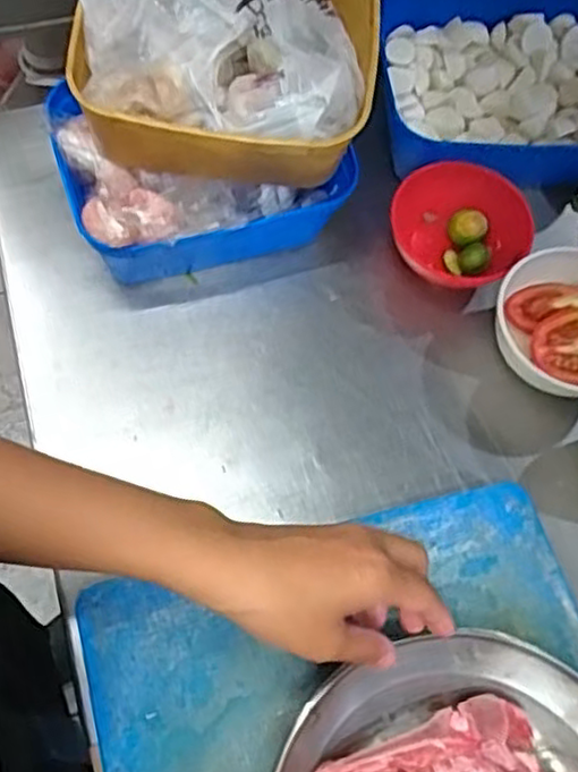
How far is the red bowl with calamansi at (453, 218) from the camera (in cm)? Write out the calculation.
Edges: (388, 224), (535, 224)
Real size ≈ 11.1 cm
Size in pixels = 535 - 388 = 147 px
Focal length ≈ 760 px
Distance from the camera = focal length · real size / size in pixels = 760 · 11.1 / 147 = 57.4 cm
